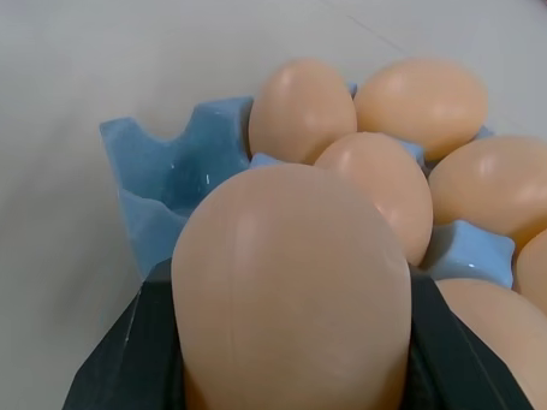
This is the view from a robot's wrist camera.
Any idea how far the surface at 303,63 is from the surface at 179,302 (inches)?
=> ~5 inches.
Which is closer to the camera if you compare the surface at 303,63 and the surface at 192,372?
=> The surface at 192,372.
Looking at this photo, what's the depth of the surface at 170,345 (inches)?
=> ~2 inches.
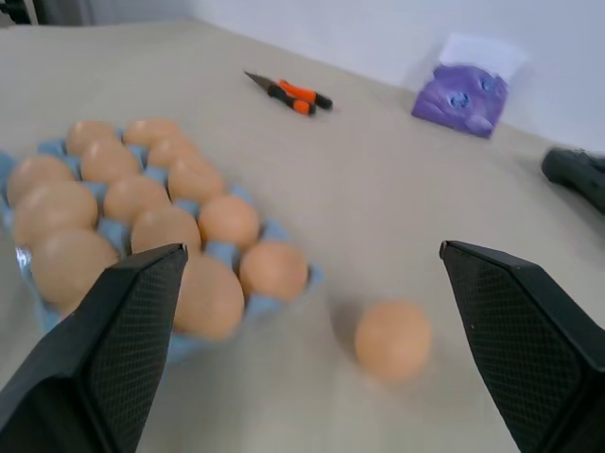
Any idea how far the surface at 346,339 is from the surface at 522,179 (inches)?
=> ~14 inches.
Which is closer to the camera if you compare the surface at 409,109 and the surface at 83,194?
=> The surface at 83,194.
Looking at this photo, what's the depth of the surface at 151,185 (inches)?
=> ~9 inches.
